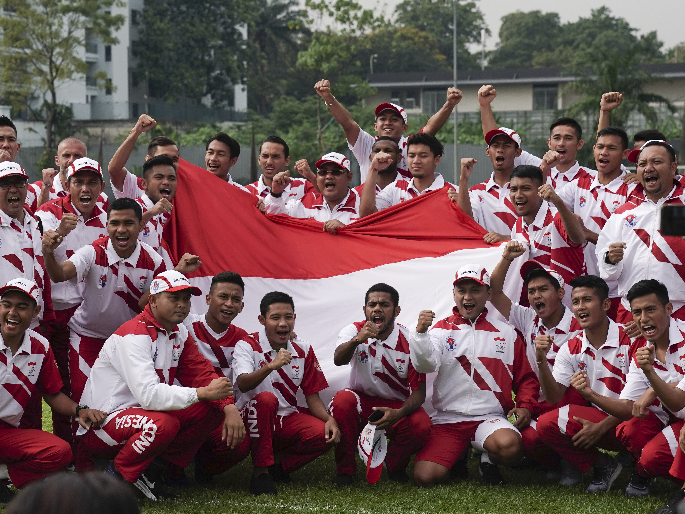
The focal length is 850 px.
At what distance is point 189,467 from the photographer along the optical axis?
7407 millimetres

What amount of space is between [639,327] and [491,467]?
162 centimetres

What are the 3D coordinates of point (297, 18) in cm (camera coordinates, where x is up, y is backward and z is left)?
(1776, -6309, 337)

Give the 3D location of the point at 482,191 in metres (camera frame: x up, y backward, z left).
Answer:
(0.65, -8.50, -1.40)

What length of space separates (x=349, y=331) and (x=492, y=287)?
1.29 metres

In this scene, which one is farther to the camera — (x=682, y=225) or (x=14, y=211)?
(x=14, y=211)

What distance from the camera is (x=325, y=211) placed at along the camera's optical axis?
29.2 ft

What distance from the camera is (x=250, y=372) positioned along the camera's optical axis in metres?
6.85

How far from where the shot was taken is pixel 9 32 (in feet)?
125

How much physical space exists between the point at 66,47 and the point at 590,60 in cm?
2353

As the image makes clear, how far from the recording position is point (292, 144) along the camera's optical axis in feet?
129

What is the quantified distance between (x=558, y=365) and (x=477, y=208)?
2118 millimetres

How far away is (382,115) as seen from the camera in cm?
925

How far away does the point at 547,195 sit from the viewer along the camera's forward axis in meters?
6.98

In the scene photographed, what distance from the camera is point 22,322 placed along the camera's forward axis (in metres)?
6.21

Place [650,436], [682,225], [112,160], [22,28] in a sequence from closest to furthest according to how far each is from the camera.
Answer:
[682,225] → [650,436] → [112,160] → [22,28]

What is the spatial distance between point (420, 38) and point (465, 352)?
232ft

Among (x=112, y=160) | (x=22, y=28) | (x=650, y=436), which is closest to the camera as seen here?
(x=650, y=436)

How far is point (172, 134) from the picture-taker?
42781 millimetres

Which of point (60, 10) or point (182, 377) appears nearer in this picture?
point (182, 377)

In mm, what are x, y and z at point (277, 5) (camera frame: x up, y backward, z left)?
(18796, -63293, 4863)

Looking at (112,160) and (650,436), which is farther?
(112,160)

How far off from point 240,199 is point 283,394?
91.3 inches
